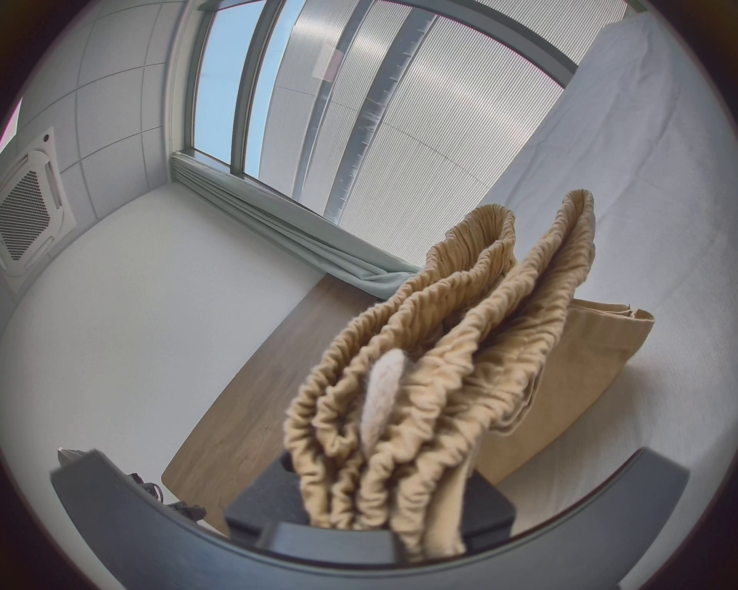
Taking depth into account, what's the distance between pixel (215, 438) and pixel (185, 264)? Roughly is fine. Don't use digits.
One hundred seven centimetres.

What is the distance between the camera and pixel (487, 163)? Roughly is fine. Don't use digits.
Seventy-three centimetres.

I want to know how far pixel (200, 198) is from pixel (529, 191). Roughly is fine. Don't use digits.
Two hundred thirty-six centimetres.

